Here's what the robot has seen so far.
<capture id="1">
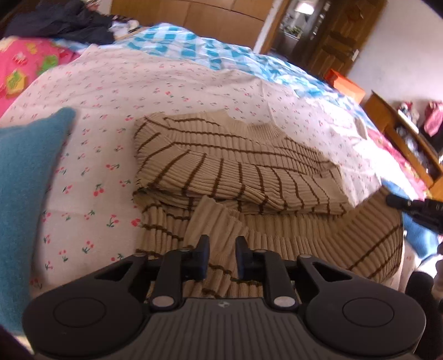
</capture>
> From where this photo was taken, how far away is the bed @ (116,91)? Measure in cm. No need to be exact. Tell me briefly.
The bed @ (116,91) is at a depth of 34 cm.
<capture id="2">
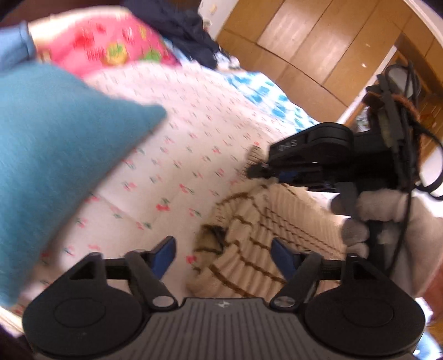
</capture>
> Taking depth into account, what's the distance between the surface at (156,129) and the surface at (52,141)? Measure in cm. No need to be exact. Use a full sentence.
The direct distance between the surface at (156,129) and the surface at (52,141) works out to 20 cm.
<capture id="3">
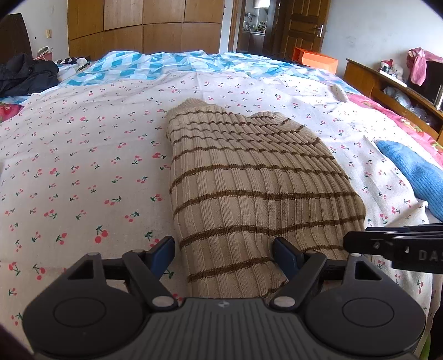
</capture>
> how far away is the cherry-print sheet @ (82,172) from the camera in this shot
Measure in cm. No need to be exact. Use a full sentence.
Measured from the camera, the cherry-print sheet @ (82,172) is 22 cm away.
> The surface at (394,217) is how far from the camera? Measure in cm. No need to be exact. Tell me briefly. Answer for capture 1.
The depth of the surface at (394,217) is 22 cm.
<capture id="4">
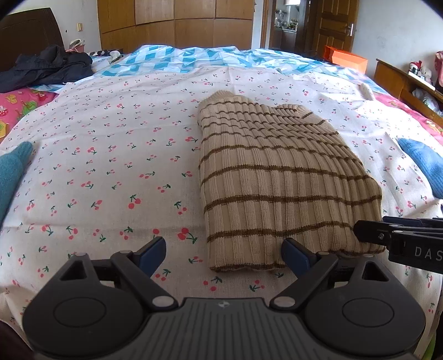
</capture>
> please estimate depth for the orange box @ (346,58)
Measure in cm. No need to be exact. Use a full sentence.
From where the picture was taken, the orange box @ (346,58) is about 90 cm away.
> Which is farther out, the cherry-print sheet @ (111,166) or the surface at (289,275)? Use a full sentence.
Checking the cherry-print sheet @ (111,166) against the surface at (289,275), the farther from the camera turns out to be the cherry-print sheet @ (111,166).
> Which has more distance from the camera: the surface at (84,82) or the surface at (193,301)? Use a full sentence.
Between the surface at (193,301) and the surface at (84,82), the object deeper in the scene is the surface at (84,82).
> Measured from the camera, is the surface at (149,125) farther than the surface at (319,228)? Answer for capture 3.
yep
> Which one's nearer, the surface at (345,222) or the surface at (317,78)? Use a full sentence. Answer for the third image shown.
Comparing the surface at (345,222) and the surface at (317,78), the smaller distance from the camera belongs to the surface at (345,222).
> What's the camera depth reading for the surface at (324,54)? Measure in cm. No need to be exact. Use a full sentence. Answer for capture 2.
Relative to the camera, the surface at (324,54) sits at a depth of 166 cm.
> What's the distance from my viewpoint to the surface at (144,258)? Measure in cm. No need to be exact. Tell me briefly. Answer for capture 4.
The surface at (144,258) is at a depth of 11 cm.
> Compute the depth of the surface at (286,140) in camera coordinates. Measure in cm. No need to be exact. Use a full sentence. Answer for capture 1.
The distance from the camera to the surface at (286,140) is 40 cm.
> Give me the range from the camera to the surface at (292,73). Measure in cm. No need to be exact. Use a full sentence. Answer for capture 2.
The estimated depth of the surface at (292,73) from the camera is 190 cm.
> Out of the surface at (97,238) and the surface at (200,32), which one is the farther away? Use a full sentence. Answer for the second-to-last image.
Out of the surface at (97,238) and the surface at (200,32), the one further from the camera is the surface at (200,32).
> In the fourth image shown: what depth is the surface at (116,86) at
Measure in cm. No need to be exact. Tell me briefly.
The surface at (116,86) sits 47 cm from the camera.
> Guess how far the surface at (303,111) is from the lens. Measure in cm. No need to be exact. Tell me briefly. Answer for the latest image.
The surface at (303,111) is at a depth of 30 cm.
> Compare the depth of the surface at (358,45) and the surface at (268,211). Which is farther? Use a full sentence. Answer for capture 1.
Between the surface at (268,211) and the surface at (358,45), the one that lies farther from the camera is the surface at (358,45).
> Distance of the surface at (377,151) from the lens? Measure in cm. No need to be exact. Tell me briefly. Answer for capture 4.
The scene depth at the surface at (377,151) is 30 cm.
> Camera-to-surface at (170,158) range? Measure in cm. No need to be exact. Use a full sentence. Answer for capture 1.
The distance between the lens and the surface at (170,158) is 24 cm.
